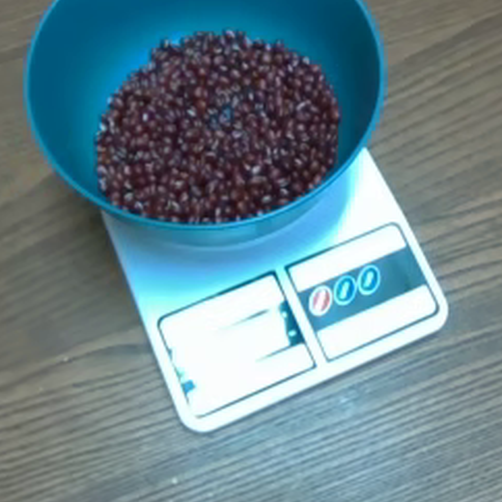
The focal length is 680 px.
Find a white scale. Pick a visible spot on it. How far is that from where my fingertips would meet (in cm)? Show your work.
Where the fingertips would meet: at (268, 479), depth ≈ 9.5 cm
White scale: at (268, 312), depth ≈ 35.5 cm
Ahead = object depth - fingertip depth = 35.5 - 9.5 = 26.0 cm
Right of the fingertips ≈ -0.3 cm
Down from the fingertips ≈ 0.4 cm
Distance = √(ahead² + right² + down²) = √(26.0² + (-0.3)² + 0.4²) = 26.0 cm
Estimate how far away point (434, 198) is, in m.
0.403
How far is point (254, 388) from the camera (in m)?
0.344
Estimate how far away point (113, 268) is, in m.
0.385
